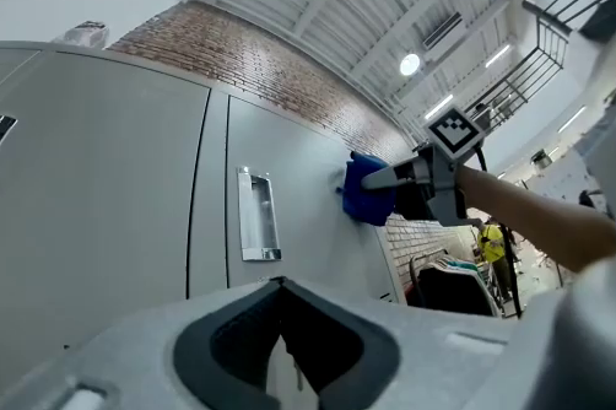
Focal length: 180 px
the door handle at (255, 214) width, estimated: 1.5 inches
